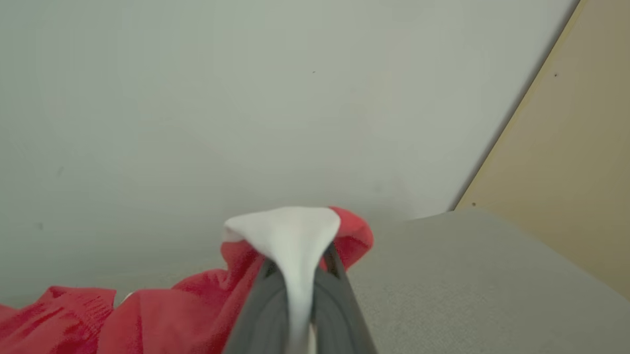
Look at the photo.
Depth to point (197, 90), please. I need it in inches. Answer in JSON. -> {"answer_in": 16}
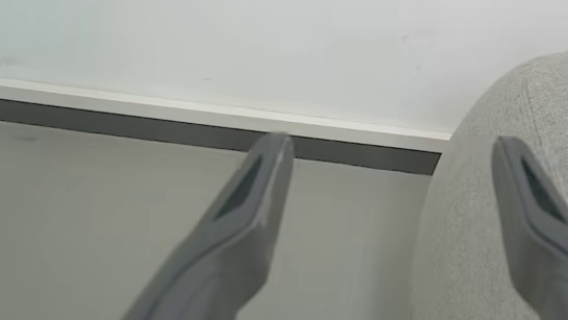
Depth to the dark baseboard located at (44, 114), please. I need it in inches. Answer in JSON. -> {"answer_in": 30}
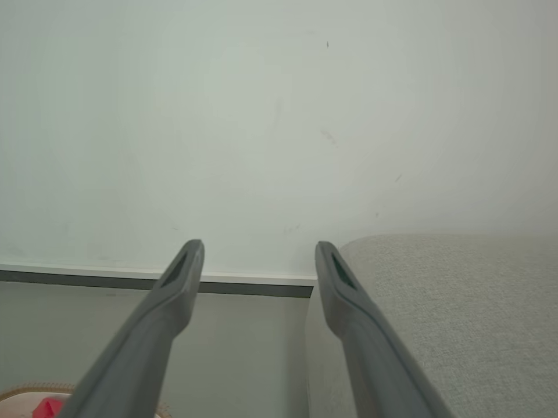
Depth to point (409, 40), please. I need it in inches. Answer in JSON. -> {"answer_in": 21}
